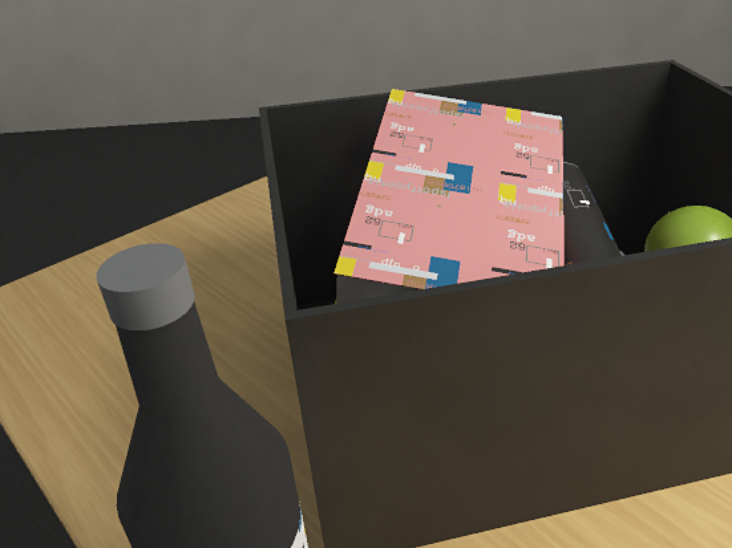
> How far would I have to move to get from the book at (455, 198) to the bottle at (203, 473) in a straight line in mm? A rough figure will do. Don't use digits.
two hundred sixty-seven millimetres
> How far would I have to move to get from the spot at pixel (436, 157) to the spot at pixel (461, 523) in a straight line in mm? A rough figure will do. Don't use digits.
two hundred sixty-four millimetres
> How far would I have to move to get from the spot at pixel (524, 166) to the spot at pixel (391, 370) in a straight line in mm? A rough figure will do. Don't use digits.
two hundred nine millimetres
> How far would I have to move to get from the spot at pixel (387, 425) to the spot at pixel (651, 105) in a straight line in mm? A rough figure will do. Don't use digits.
four hundred forty-seven millimetres
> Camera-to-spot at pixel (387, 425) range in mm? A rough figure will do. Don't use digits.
three hundred ninety-seven millimetres
